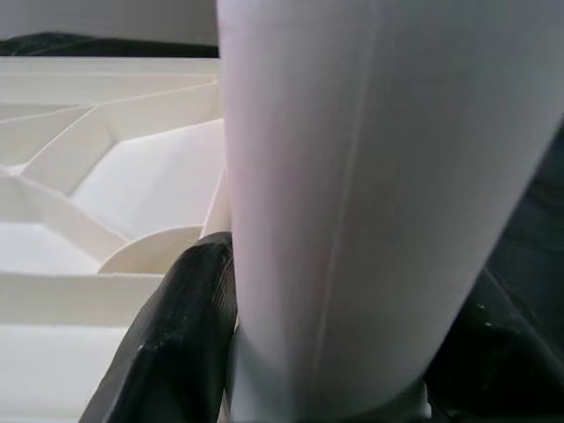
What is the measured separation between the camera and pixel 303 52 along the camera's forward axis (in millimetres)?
42

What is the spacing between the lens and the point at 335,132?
1.77 inches

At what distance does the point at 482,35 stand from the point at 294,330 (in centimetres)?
4.5

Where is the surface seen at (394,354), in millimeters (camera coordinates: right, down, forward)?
(18, 23, 55)

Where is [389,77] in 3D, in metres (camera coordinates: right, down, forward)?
(0.013, -0.015, 0.041)

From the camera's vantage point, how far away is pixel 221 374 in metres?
0.066

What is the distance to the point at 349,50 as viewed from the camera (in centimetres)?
4.1

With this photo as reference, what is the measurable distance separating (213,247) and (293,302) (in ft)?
0.089

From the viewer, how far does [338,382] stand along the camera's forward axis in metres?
0.056

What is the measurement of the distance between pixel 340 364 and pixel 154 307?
0.033 meters

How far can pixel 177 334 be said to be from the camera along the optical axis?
0.056m

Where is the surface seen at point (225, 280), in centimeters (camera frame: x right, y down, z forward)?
(-1.1, 1.4, 6.7)

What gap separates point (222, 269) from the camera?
0.223 ft

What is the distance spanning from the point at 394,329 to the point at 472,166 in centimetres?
2.6

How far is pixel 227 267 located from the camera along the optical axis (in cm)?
6.9

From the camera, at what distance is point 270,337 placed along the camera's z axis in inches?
2.21

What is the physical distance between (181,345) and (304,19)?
49 mm

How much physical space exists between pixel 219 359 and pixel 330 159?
1.65 inches
